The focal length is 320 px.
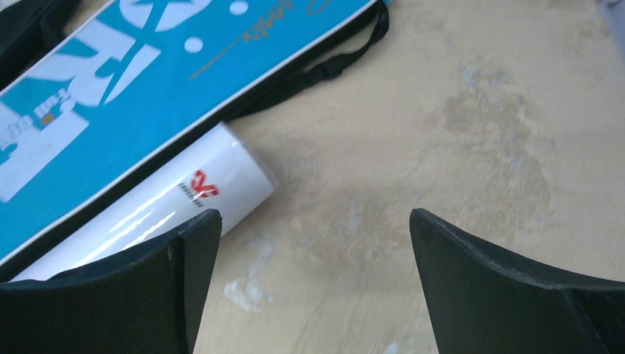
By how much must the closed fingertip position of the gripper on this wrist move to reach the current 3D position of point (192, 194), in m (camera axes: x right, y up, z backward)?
(-0.079, 0.008, -0.056)

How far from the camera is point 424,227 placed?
0.13 m

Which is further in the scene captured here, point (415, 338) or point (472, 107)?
point (472, 107)

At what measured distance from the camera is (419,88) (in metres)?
0.30

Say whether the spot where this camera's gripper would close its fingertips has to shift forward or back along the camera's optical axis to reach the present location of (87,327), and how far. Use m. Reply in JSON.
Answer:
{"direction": "back", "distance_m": 0.086}

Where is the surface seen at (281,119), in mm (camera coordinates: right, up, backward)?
(-34, 58, -295)

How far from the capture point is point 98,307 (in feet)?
0.22

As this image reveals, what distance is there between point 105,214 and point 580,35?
45.9cm

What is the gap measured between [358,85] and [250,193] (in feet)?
0.52

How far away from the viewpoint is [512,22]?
0.33m

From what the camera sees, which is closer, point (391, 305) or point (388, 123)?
point (391, 305)

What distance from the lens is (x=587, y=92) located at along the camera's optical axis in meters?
0.30

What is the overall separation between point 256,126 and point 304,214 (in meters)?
0.10

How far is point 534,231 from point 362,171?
0.14 meters

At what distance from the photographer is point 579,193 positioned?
261 millimetres

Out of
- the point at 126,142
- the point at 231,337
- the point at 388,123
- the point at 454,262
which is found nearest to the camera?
the point at 454,262

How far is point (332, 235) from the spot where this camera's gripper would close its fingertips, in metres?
0.11

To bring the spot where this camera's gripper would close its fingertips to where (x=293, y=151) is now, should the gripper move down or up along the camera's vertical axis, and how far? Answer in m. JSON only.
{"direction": "up", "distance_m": 0.042}

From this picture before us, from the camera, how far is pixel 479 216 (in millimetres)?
256

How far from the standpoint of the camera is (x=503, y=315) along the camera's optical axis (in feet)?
0.25

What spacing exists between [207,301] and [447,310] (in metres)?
0.19

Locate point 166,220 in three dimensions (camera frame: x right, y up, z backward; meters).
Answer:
(-0.097, -0.024, -0.204)

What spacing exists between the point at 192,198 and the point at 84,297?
0.15 meters

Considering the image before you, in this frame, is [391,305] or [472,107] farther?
[472,107]

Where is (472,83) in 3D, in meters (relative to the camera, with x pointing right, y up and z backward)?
(0.147, 0.094, -0.304)

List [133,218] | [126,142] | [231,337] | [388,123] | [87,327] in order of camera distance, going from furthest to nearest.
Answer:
[388,123] > [126,142] > [231,337] > [133,218] > [87,327]

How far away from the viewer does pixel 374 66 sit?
31.5cm
